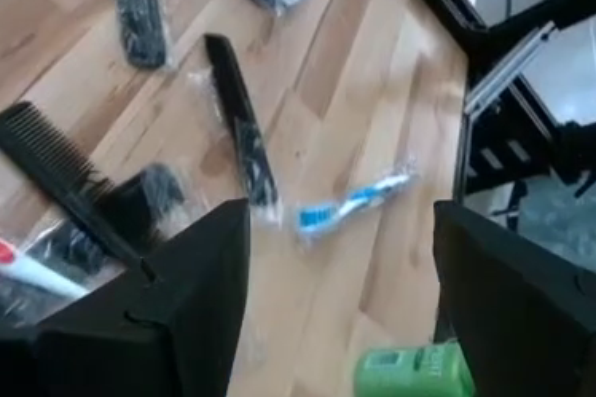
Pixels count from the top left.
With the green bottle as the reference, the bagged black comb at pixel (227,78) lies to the left in the picture.
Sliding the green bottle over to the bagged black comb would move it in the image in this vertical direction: up.
